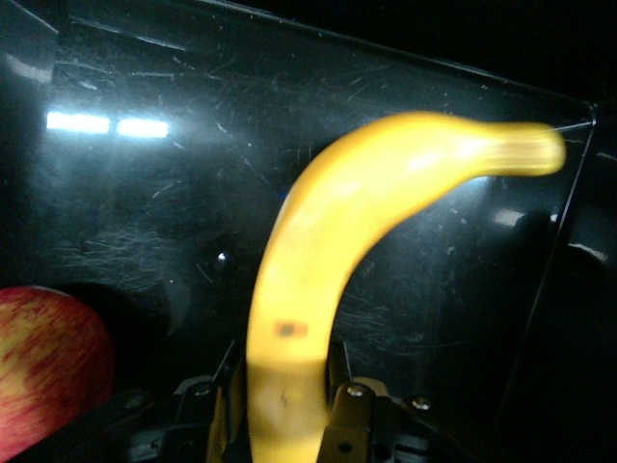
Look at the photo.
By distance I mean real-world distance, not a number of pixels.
(1) I'd like to know the distance between the spot at pixel <240, 275> and the spot at pixel <242, 164>. Round it.
Solution: around 5 centimeters
(2) I'd like to know the distance between the scratched box floor near <145, 213> and the spot at pixel <580, 136>. Round it.
Solution: around 20 centimeters
(3) I'd like to know the distance between the apple near <43, 367> and the banana near <328, 241>. Round it.
Solution: around 10 centimeters
(4) I'd like to know the distance between the spot at pixel <386, 181> and the spot at pixel <173, 130>. Round it.
Solution: around 10 centimeters
